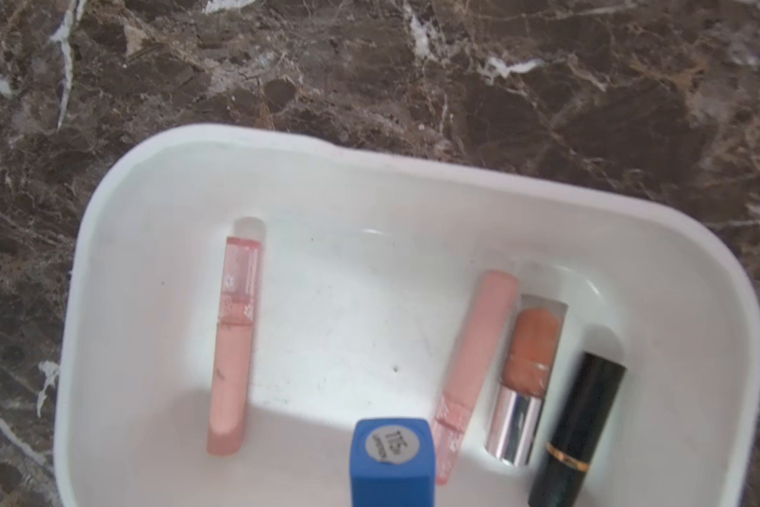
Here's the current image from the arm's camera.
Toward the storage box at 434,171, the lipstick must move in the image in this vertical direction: up.
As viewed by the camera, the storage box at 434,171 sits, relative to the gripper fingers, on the right.
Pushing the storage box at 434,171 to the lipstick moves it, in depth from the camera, closer
